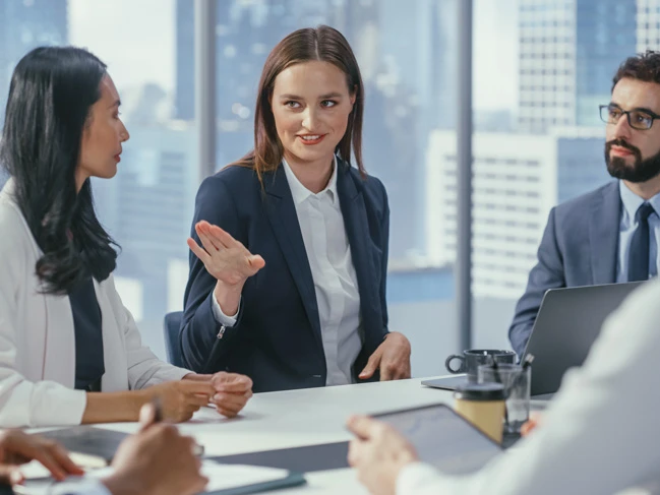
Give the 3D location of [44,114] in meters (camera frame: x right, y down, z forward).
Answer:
(-0.66, -0.31, 3.64)

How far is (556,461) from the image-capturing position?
198cm

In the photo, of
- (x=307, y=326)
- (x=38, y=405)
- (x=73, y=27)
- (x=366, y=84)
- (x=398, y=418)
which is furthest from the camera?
(x=366, y=84)

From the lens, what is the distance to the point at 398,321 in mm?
8582

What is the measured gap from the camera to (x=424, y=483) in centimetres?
230

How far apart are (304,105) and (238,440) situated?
5.87ft

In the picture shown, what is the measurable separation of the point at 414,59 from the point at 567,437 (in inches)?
260

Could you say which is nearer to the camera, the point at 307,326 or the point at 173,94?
the point at 307,326

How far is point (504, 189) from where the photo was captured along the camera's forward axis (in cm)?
877

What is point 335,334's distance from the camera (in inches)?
187

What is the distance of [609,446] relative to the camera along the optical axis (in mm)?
1947

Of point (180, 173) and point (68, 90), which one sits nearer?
point (68, 90)

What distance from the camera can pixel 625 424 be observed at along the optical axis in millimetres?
1947

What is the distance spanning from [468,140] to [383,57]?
2.26 feet

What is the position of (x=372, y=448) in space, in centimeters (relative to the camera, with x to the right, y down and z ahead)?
(7, 32, 252)

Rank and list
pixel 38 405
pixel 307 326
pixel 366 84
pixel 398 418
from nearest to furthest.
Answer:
pixel 398 418
pixel 38 405
pixel 307 326
pixel 366 84

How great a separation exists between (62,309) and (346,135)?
184 centimetres

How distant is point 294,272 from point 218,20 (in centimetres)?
316

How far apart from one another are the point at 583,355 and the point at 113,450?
1.30m

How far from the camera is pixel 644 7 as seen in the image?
8.81 metres

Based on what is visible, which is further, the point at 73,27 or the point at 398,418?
the point at 73,27

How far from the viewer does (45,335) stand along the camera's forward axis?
11.6 feet

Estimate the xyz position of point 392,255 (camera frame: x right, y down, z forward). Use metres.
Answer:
(0.34, 0.04, 8.56)
